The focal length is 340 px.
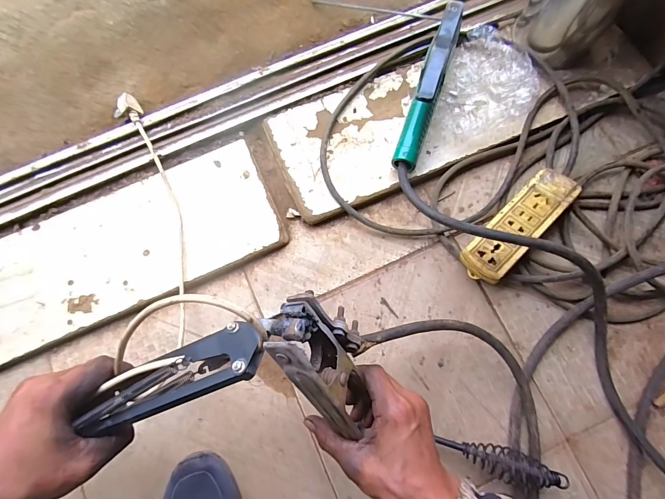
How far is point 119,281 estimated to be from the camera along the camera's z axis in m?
0.494

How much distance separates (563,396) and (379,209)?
0.363 metres

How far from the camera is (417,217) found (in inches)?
20.65

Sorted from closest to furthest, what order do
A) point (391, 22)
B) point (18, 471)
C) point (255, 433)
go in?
point (18, 471)
point (255, 433)
point (391, 22)

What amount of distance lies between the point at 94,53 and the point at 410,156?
52.0 centimetres

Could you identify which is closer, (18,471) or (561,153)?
(18,471)

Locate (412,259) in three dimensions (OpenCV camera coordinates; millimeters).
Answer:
(118, 14, 507)

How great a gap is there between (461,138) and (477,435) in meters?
0.423

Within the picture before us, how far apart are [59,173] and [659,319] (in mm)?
921

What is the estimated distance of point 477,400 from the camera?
1.528 feet

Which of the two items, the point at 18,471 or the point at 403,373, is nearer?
the point at 18,471

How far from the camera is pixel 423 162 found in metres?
0.530

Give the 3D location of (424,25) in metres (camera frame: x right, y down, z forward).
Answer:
(0.151, -0.367, 0.566)

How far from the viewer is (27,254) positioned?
50.6cm

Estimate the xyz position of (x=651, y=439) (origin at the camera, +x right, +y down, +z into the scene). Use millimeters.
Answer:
(418, 249, 453)

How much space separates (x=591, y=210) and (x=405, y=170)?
0.300 metres

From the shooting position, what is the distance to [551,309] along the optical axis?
0.493 m

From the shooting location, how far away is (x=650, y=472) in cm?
44.8

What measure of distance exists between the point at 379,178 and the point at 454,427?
36.4 cm

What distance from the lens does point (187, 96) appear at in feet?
1.818

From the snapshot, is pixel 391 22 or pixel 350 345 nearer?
pixel 350 345

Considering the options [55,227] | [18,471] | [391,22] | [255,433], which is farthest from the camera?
[391,22]

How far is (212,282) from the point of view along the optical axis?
504mm
